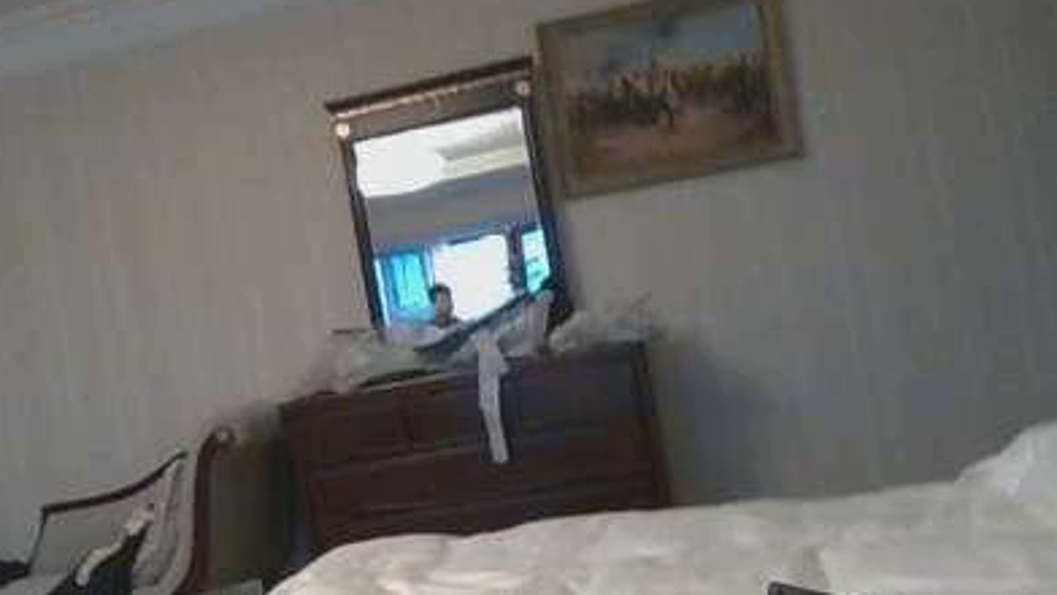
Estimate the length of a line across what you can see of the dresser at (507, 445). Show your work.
True span ≈ 114.8 cm
Opposite edges: (296, 478), (654, 423)
Span in the image = √((654 − 296)² + (478 − 423)²) = 362 px
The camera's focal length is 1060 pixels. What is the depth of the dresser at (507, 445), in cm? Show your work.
Depth = focal length × true span ÷ span in the image = 1060 × 114.8 ÷ 362 = 336.2 cm
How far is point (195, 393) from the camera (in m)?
3.991
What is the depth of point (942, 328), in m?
3.466
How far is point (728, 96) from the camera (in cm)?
356.7
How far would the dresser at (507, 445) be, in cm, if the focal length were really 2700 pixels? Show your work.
Depth = focal length × true span ÷ span in the image = 2700 × 114.8 ÷ 362 = 856.2 cm
